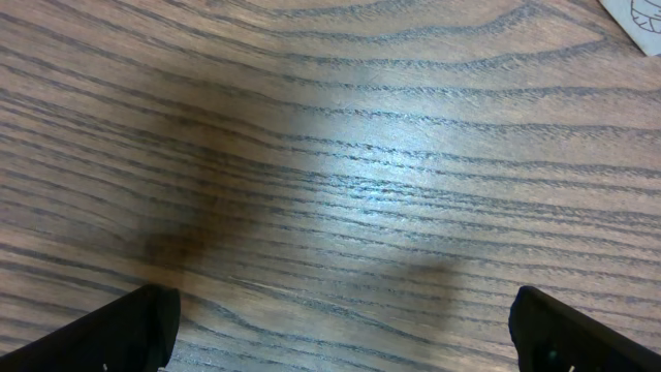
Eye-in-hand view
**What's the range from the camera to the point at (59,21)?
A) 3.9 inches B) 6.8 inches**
A)

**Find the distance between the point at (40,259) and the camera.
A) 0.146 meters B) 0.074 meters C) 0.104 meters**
C)

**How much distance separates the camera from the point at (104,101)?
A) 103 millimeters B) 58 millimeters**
A)

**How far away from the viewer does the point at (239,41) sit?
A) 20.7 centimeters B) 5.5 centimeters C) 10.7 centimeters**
C)

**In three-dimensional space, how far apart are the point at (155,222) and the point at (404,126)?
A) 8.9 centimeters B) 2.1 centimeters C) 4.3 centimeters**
A)

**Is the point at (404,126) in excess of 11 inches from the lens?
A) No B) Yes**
A)

